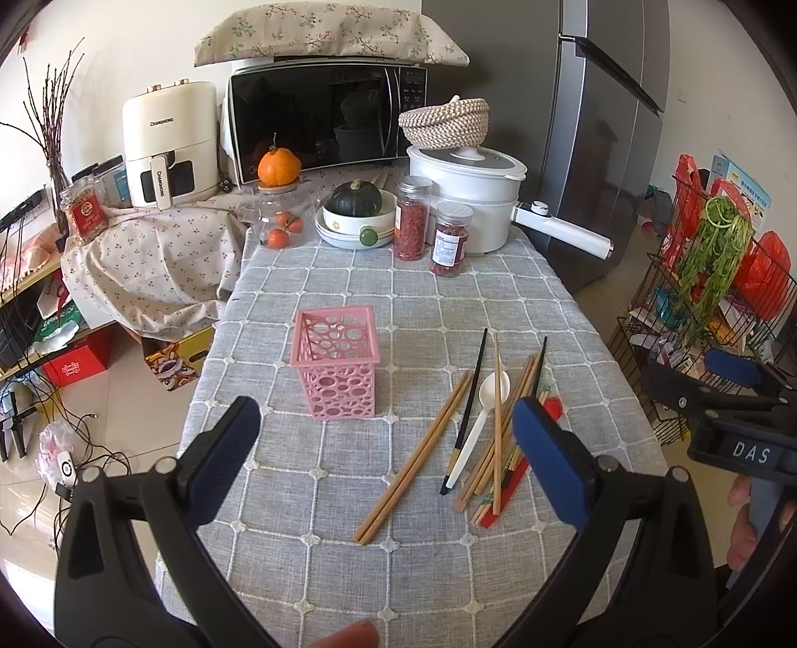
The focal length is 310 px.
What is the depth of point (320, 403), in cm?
29.0
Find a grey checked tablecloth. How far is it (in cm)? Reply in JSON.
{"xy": [398, 299], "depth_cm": 46.8}
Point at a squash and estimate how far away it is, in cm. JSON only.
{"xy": [356, 210], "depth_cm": 53.3}
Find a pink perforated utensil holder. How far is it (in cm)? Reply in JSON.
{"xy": [335, 365], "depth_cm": 25.7}
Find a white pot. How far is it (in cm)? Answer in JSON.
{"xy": [471, 199], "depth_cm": 47.7}
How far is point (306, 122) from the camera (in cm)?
53.0
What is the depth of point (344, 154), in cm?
62.3
